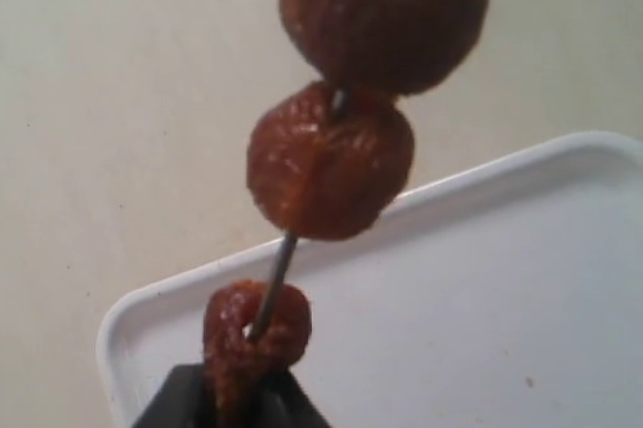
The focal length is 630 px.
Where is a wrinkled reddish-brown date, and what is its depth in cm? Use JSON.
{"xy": [236, 361], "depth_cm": 11.1}
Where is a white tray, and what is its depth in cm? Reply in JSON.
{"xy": [473, 361], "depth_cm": 27.3}
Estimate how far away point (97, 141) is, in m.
0.329
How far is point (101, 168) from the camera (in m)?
0.328
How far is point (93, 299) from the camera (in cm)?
32.7
